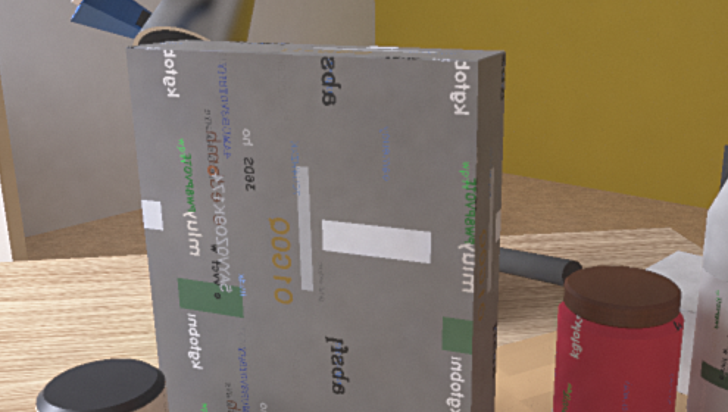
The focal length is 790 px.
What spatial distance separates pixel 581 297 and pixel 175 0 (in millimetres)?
331

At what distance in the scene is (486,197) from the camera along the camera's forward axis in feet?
1.351

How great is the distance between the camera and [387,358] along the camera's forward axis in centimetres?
43.8

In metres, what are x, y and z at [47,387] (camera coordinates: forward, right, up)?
(0.441, -0.170, -0.098)

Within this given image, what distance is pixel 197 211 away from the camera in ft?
1.522

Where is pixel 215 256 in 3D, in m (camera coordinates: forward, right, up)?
(0.468, -0.086, -0.030)

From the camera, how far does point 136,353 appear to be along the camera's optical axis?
0.751 m

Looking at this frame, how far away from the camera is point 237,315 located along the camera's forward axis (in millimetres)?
473

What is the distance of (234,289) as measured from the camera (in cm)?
46.8

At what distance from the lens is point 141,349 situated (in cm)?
75.9

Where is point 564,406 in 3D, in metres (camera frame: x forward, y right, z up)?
(0.501, 0.130, -0.130)

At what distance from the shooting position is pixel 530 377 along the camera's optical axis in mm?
679

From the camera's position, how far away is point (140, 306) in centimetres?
85.8

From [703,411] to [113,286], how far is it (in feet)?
2.140
